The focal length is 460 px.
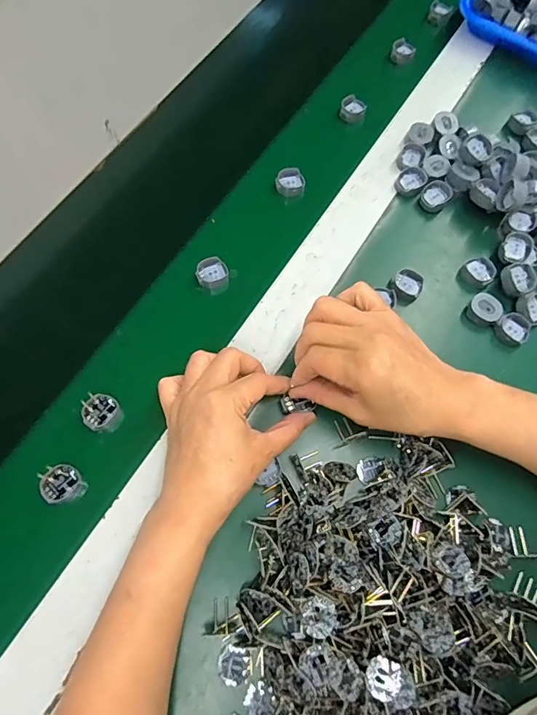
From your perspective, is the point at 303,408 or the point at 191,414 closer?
the point at 191,414

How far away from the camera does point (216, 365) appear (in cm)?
34.7

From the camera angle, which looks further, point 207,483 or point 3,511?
point 3,511

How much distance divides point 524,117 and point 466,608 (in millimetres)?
486

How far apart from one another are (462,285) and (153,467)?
0.326 meters

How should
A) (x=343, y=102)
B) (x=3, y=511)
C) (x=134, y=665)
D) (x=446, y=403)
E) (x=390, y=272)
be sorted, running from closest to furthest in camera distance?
(x=134, y=665), (x=446, y=403), (x=3, y=511), (x=390, y=272), (x=343, y=102)

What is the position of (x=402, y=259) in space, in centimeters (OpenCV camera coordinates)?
(12.8, -9.3, 43.5)

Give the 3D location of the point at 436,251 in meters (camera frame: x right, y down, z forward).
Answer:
(0.161, -0.102, 0.439)

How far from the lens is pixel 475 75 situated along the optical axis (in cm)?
51.7

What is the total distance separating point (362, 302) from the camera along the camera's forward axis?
34.6 cm

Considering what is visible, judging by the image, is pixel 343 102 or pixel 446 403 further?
pixel 343 102

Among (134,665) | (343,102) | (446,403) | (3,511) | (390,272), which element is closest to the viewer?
(134,665)

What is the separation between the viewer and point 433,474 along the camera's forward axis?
0.363m

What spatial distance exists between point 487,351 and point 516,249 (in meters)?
0.097

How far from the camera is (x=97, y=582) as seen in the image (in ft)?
1.071

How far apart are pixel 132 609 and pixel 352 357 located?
0.207 m

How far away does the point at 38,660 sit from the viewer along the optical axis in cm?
30.9

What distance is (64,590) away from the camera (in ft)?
1.064

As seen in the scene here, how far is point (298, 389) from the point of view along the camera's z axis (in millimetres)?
358

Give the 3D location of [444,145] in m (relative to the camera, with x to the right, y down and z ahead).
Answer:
(0.181, -0.218, 0.469)

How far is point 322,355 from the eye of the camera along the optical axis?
32.4 cm

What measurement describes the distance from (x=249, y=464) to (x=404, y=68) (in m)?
0.496

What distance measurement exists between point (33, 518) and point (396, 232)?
0.407m
